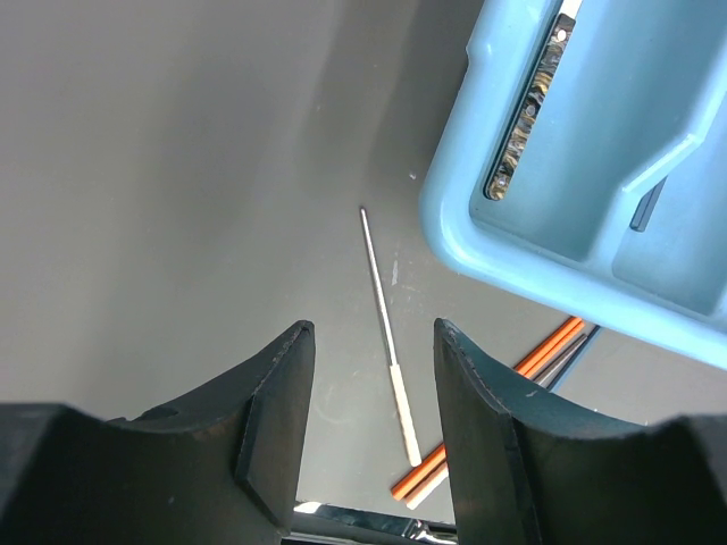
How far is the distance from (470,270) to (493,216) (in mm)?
107

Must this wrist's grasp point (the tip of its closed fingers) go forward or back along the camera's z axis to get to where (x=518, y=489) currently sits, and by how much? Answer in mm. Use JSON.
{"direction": "back", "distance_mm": 88}

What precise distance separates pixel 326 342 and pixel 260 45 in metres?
0.17

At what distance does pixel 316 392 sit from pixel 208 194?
0.449 ft

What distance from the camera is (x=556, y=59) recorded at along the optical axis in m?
0.27

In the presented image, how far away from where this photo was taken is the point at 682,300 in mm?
349

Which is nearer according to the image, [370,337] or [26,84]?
[26,84]

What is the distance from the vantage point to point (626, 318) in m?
0.23

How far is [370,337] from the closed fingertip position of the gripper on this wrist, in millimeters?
137

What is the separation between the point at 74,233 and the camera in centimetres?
22.2

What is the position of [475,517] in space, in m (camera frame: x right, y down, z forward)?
(0.021, 0.048, 0.087)

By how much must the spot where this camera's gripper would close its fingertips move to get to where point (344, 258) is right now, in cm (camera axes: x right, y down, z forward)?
(-1.6, -2.8, 11.7)

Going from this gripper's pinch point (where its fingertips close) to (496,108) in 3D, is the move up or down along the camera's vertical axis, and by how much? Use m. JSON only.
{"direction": "up", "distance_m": 0.084}

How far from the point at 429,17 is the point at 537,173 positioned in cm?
11.6

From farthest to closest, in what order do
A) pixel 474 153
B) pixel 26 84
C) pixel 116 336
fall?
pixel 116 336
pixel 26 84
pixel 474 153

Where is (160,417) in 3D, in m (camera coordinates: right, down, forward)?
(-0.033, 0.023, 0.071)

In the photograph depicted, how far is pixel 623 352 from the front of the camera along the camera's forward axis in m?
0.35

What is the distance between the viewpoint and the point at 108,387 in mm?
245

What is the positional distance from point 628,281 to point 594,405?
106mm

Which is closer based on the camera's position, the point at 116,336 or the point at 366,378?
the point at 116,336

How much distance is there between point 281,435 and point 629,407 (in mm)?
370

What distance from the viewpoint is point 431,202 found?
0.588 ft

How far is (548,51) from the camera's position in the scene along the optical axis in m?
0.26

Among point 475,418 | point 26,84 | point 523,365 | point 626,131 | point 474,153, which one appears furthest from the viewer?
point 523,365

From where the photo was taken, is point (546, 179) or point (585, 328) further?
point (585, 328)

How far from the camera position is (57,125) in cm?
20.9

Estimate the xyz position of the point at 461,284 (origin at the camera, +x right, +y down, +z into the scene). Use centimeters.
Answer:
(6.1, 0.7, 29.4)
